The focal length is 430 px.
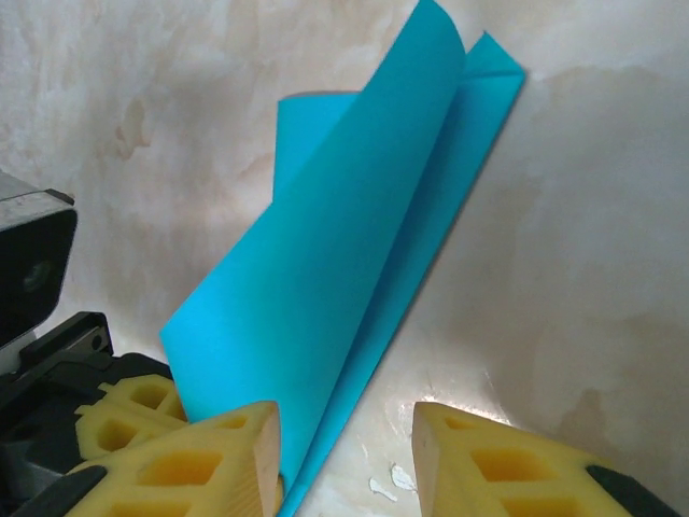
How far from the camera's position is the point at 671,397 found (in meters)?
0.076

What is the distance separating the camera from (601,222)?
8.1cm

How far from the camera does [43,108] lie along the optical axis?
0.331 meters

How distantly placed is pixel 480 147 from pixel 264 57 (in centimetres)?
8.8

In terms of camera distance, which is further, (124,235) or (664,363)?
(124,235)

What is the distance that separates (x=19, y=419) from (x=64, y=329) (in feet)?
0.166

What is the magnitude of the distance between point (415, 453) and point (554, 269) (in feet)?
0.164

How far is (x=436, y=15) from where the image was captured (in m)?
0.085

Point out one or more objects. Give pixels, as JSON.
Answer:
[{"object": "turquoise paper plane", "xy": [355, 248]}]

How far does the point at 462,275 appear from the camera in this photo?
0.335 ft

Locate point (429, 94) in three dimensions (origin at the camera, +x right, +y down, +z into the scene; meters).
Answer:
(0.018, -0.035, 0.088)

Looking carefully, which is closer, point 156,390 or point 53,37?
point 156,390

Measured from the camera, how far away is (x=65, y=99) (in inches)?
11.52

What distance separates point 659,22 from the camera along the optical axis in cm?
7.3

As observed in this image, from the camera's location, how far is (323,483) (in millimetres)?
144

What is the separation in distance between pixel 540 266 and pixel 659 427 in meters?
0.036

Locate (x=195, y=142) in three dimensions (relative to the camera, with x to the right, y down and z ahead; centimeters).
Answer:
(-6.4, -5.1, 18.0)

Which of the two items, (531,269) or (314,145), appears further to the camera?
(314,145)
